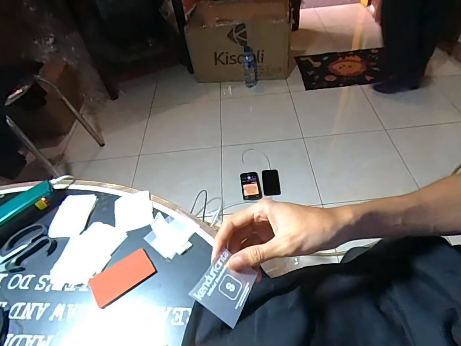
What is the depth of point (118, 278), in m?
0.427
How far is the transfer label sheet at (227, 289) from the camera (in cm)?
29.8
